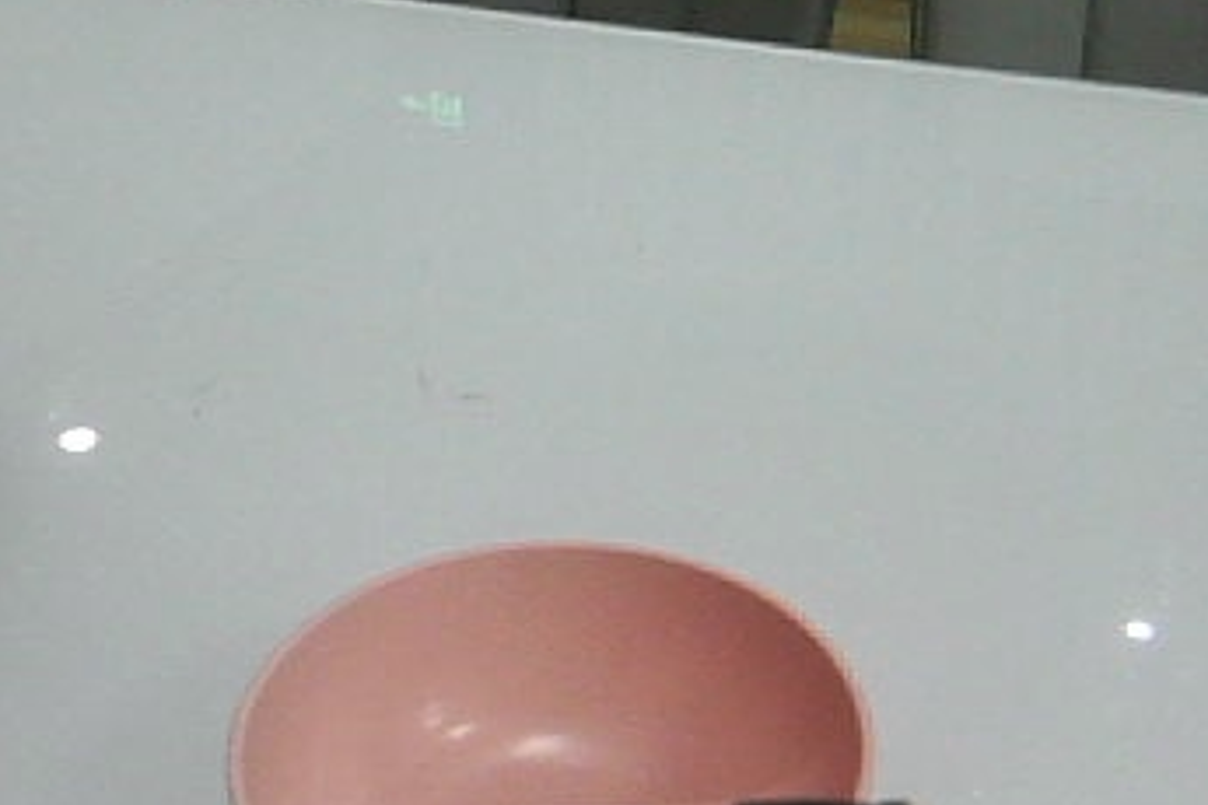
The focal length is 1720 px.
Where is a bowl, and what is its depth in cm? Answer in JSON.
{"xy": [512, 684], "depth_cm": 41.1}
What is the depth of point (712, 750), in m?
0.406
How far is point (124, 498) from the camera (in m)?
0.530
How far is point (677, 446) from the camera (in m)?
0.563
